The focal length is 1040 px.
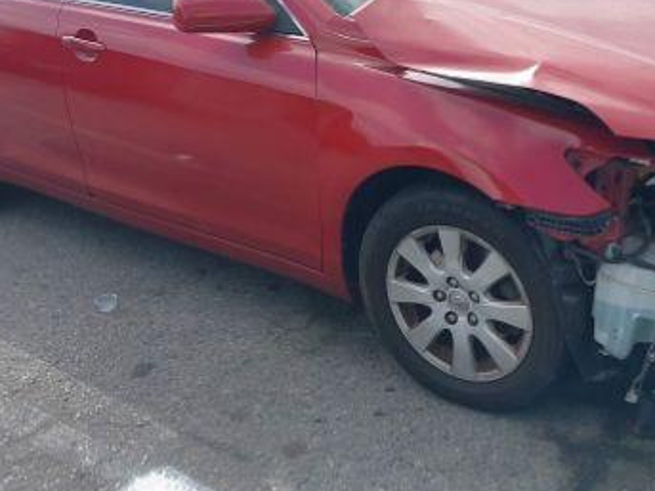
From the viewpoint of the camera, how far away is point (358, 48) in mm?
3211

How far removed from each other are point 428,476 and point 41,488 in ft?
3.82

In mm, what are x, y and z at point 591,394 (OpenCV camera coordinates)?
(836, 471, 3288)

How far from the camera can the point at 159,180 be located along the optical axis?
395 cm

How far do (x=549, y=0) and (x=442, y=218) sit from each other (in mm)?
852

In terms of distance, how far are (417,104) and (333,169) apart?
1.28 ft

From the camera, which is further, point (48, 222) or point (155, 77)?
point (48, 222)

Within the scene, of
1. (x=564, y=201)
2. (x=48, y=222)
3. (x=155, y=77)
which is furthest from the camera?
(x=48, y=222)

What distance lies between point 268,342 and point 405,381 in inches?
23.0

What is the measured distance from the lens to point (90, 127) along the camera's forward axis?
4.12 meters

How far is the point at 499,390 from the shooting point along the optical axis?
10.5ft

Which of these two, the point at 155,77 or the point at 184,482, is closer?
the point at 184,482

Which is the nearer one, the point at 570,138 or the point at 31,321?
the point at 570,138

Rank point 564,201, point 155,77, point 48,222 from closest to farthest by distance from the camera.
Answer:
point 564,201 → point 155,77 → point 48,222

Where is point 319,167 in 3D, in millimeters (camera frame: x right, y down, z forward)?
(-24, -253, 3340)

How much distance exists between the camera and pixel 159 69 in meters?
3.73

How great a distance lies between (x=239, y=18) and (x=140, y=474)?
1445 millimetres

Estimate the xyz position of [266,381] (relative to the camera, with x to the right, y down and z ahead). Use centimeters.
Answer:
(-21, 46, 362)

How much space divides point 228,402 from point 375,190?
34.6 inches

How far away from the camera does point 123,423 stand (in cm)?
349

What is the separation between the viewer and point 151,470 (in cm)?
324

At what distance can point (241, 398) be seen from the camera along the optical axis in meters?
3.54

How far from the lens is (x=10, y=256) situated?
188 inches
